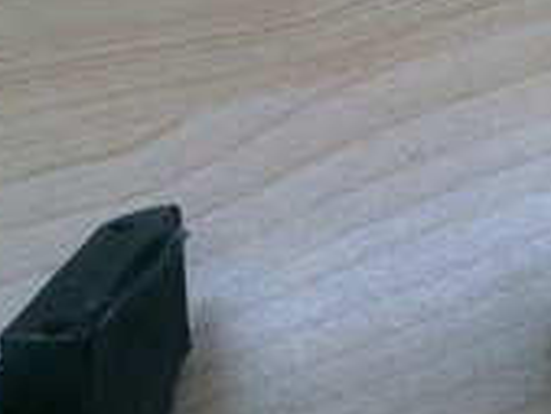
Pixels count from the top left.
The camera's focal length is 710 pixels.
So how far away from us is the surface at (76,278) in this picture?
Approximately 7.3 cm
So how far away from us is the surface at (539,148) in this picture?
Approximately 12.2 cm
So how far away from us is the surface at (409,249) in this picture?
Approximately 11.4 cm
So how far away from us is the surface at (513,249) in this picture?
Approximately 11.3 cm
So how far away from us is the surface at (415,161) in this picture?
Approximately 12.3 cm
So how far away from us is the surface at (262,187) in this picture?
Approximately 12.2 cm
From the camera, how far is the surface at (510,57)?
Approximately 13.4 cm
